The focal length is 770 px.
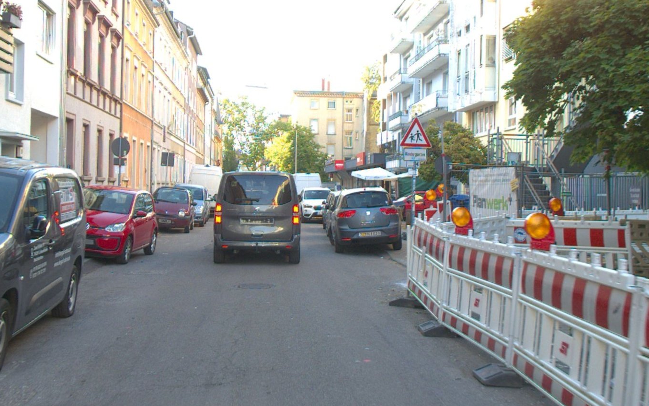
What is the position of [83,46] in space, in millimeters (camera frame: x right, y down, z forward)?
(-8269, -5098, 26012)

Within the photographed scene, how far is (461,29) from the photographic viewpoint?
37383 mm

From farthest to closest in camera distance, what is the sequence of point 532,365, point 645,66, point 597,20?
point 597,20
point 645,66
point 532,365

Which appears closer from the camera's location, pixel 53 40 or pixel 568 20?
pixel 568 20

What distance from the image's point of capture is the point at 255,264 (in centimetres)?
1620

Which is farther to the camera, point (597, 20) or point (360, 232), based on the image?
point (360, 232)

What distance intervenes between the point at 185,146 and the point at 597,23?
182 feet

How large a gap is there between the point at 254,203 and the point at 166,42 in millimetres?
36515

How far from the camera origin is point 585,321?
5.33 metres

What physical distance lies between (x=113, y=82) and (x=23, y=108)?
13.1m

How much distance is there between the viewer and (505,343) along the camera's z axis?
6965 millimetres

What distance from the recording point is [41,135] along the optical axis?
23.0 m

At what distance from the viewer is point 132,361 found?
6.97 meters

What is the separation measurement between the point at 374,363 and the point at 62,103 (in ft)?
60.7

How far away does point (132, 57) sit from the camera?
120 feet

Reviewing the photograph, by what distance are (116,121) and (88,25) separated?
608 cm

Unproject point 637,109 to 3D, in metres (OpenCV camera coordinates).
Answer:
(3.99, -1.15, 10.09)

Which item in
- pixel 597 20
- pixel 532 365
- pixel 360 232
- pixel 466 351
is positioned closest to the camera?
pixel 532 365

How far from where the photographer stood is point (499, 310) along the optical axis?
23.9ft

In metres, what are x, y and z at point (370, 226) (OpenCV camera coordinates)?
(1.14, 0.57, 19.48)

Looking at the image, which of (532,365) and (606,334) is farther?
(532,365)

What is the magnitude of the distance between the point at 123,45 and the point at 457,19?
16.5 meters

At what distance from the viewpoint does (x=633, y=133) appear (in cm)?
1230
